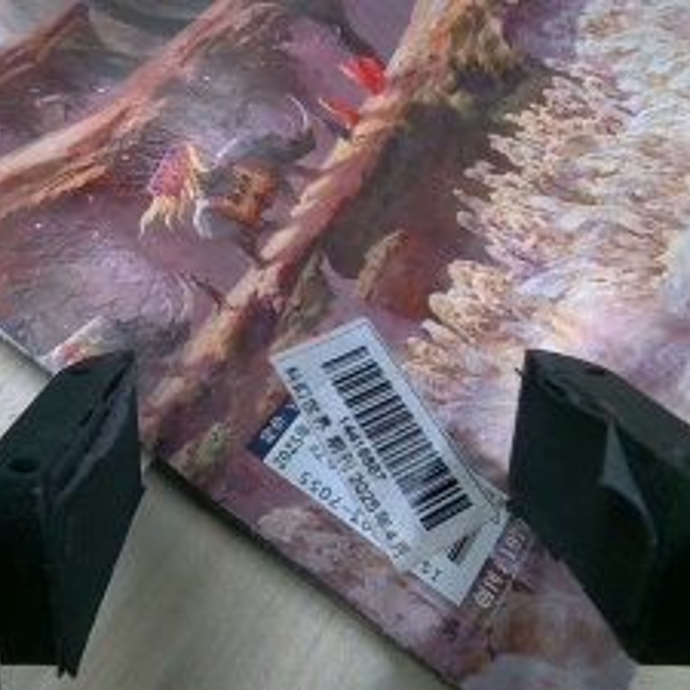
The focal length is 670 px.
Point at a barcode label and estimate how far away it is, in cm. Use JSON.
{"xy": [418, 495], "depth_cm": 10.9}
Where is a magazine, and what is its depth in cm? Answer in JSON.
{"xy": [329, 197], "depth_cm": 13.0}
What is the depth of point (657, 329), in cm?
12.7
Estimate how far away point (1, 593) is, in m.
0.066
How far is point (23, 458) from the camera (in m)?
0.068
